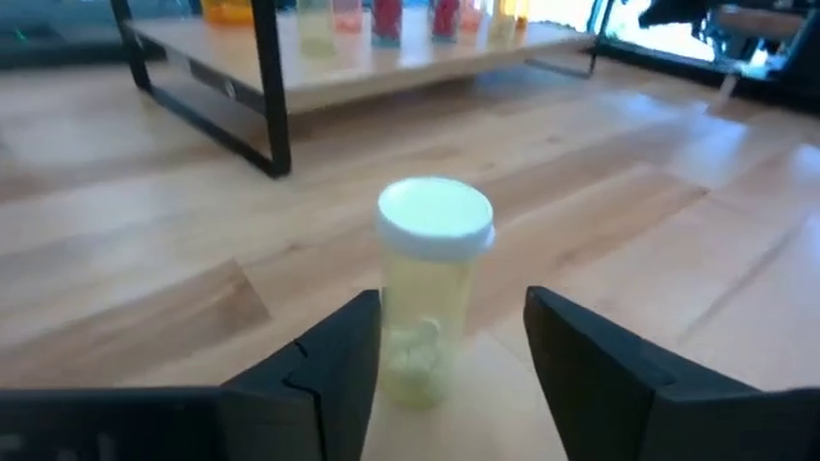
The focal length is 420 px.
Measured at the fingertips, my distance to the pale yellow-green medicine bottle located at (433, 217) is 32 millimeters.
